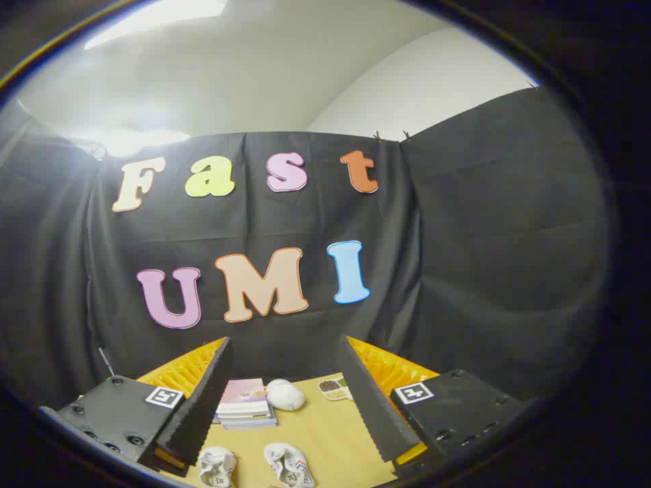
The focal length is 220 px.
**Work out how far the surface at 250,160 is from the camera's viewpoint. Tell me briefly.**
Estimated at 98.8 centimeters.

**Out of the surface at 161,207 and the surface at 320,148, which one is the farther away? Tell me briefly.**
The surface at 320,148.

**Give me the depth of the surface at 462,280. Answer in a sentence.**
That's 82.0 centimeters.

**depth from camera for the surface at 311,96
Tell me briefly.**
About 246.8 centimeters.

**Tell me the distance from the camera to the surface at 378,268. Tell me briefly.**
Depth: 101.2 centimeters.

**Are the camera and the surface at 281,251 less than 37 centimeters apart? Reply YES or NO.**
NO

**Please determine how far apart the surface at 378,268 and the surface at 311,96 are. Tell me briefly.**
Somewhere around 291.4 centimeters.

**Based on this photo, what's the distance between the surface at 320,148 and the surface at 250,160? Tell me briefly.**
approx 39.7 centimeters

